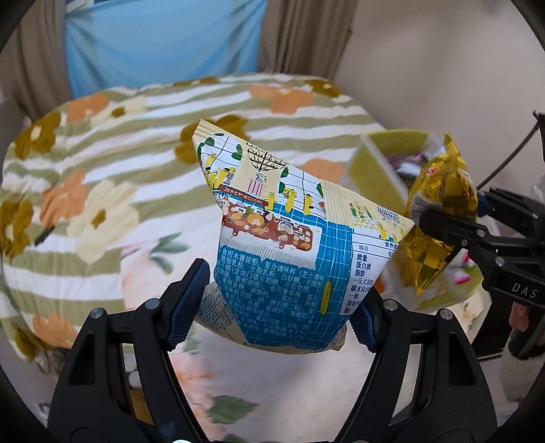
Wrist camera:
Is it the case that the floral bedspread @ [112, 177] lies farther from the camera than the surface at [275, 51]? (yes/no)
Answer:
no
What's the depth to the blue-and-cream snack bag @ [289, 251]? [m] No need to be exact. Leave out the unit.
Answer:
0.07
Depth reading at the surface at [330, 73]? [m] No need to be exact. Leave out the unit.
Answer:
1.24
